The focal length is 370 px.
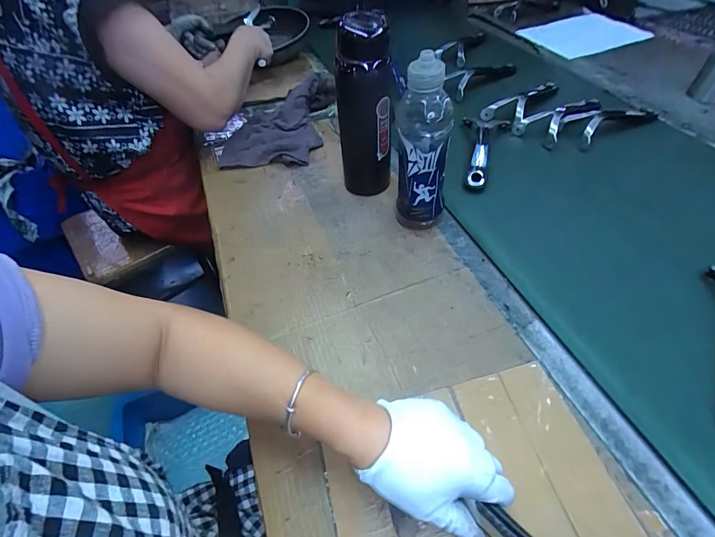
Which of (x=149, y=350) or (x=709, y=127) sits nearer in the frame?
(x=149, y=350)

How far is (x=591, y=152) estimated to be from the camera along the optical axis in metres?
0.643

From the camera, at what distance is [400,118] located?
17.28 inches

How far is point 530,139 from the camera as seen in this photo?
685 mm

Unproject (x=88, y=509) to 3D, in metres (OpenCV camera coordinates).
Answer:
(-0.127, 0.114, 0.176)

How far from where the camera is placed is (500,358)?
409 millimetres

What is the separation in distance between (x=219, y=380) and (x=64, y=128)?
22.61 inches

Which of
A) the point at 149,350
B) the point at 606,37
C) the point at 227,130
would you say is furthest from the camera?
the point at 606,37

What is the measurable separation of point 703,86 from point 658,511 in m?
0.869

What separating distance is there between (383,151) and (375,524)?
0.463 m

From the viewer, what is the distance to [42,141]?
64.5cm

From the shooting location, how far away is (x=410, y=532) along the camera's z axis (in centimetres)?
31.4

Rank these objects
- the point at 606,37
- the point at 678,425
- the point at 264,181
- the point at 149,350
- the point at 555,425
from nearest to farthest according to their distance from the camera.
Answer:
the point at 149,350, the point at 555,425, the point at 678,425, the point at 264,181, the point at 606,37

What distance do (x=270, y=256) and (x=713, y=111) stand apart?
3.038 ft

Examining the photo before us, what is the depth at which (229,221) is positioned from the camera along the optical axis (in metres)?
0.594

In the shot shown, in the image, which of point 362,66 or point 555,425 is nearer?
point 555,425

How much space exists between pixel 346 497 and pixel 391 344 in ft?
0.534

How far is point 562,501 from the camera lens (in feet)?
1.068

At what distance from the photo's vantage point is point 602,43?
0.993 metres

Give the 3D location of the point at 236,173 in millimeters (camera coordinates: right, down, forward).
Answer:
(-222, -174, 677)

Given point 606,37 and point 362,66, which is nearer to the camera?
point 362,66

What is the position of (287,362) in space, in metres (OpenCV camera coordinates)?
(-0.063, 0.084, 0.331)

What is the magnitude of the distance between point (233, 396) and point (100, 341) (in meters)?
0.112
